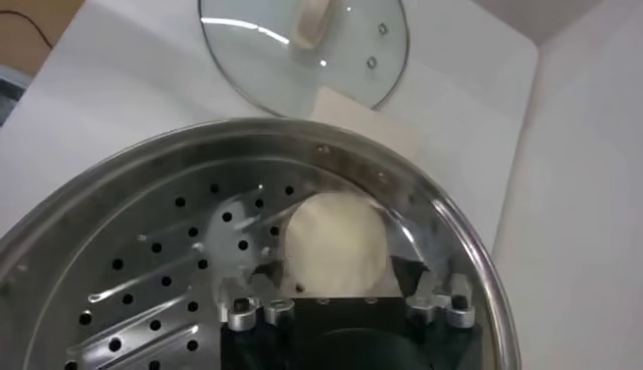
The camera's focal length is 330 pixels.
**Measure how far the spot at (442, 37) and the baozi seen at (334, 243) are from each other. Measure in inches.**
16.5

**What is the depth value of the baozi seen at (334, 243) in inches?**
9.2

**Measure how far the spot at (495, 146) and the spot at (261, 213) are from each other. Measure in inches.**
16.1

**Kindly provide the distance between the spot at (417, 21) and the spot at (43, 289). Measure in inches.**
20.8

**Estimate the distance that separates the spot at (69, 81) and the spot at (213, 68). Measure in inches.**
6.0

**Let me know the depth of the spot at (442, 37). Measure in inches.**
19.8

